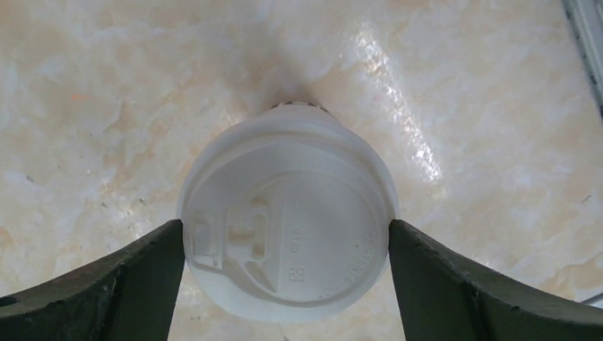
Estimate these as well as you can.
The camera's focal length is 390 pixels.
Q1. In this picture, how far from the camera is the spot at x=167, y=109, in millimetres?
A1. Close to 266 millimetres.

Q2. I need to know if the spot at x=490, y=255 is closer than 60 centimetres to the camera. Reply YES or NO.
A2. YES

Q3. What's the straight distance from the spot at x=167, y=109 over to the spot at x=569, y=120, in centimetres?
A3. They're about 28.0 centimetres apart.

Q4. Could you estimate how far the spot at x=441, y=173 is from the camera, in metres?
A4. Roughly 0.279 metres from the viewpoint.

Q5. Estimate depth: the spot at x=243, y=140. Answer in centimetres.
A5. Approximately 13.6 centimetres.

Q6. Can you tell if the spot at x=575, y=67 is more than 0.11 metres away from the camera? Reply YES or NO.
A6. YES

